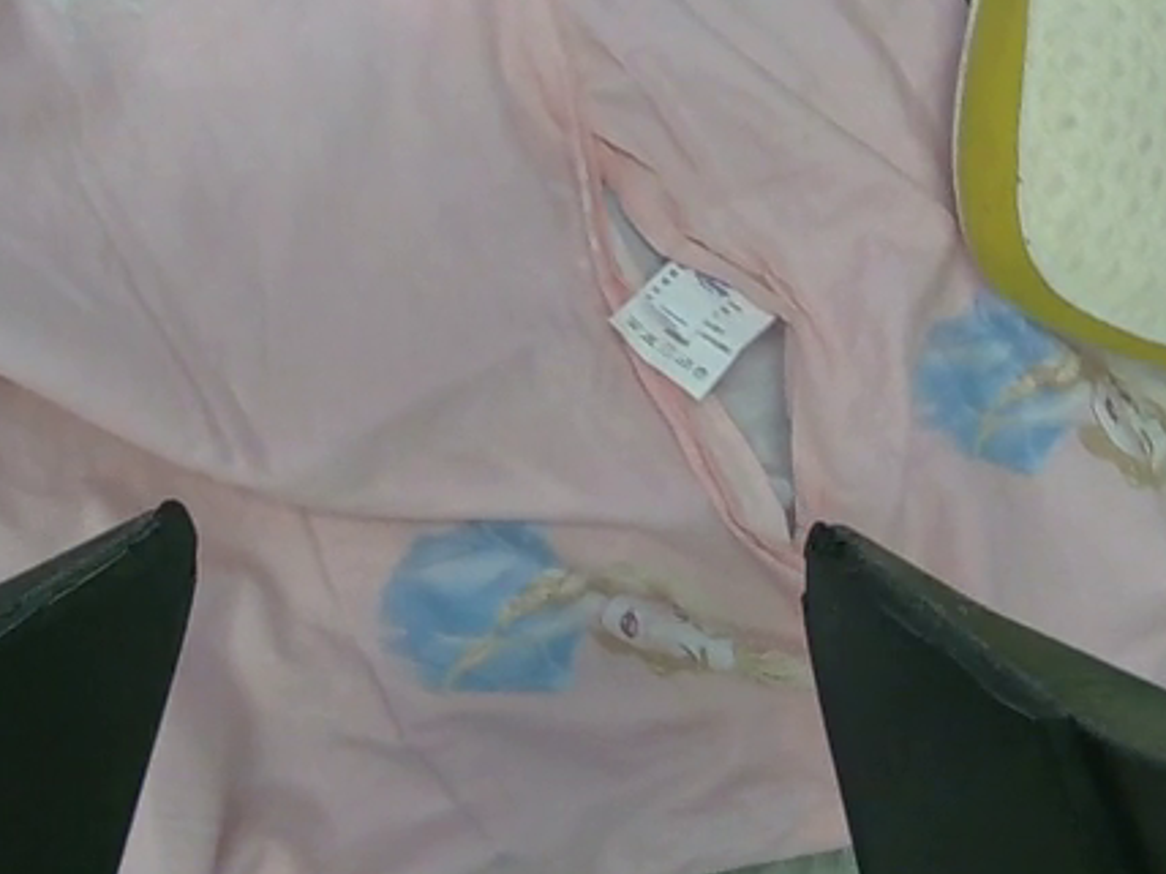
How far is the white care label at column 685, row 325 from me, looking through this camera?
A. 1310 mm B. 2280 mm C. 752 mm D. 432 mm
D
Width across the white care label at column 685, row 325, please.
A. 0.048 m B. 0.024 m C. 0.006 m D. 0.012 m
A
